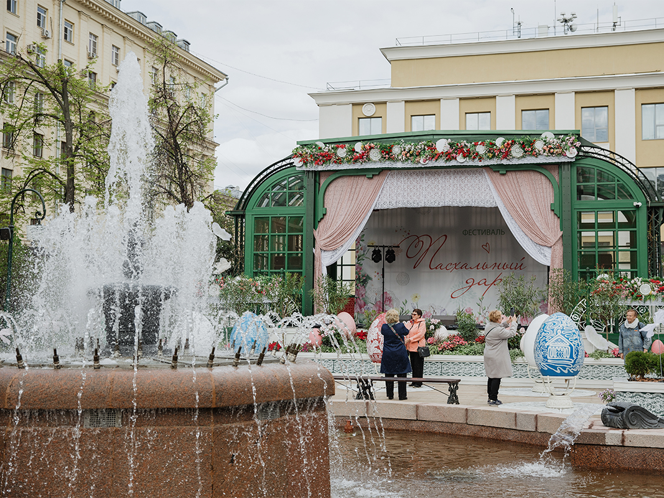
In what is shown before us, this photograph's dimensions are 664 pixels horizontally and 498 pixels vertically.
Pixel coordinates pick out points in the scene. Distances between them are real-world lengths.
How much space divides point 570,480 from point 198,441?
4.36m

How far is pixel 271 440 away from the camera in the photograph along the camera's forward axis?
508 cm

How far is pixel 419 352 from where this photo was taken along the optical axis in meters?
12.2

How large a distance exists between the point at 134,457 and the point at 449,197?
14.1m

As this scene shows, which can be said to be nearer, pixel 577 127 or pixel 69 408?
pixel 69 408

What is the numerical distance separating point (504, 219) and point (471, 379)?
5.88 m

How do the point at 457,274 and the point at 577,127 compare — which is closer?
the point at 457,274

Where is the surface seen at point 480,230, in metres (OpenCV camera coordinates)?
(4.52, -0.56, 20.93)

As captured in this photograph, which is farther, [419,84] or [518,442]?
[419,84]

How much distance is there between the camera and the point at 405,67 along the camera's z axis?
39061 millimetres

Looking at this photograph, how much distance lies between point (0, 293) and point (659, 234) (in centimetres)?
2085

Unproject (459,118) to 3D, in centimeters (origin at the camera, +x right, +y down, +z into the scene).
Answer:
(667, -682, 3608)

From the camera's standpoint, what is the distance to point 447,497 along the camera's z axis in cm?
655

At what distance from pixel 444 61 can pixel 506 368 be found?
30.8 metres

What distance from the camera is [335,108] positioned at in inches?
1499

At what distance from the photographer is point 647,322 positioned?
48.6 feet

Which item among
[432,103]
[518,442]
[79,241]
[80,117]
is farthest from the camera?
[432,103]

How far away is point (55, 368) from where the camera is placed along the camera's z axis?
4.89 meters

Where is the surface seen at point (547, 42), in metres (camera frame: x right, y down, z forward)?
(11.49, -10.98, 36.63)

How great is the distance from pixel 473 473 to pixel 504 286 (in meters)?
10.2

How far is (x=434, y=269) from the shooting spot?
21.3m

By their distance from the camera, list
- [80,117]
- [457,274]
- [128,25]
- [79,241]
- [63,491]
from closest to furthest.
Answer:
[63,491] → [79,241] → [457,274] → [80,117] → [128,25]

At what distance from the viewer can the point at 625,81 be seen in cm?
3311
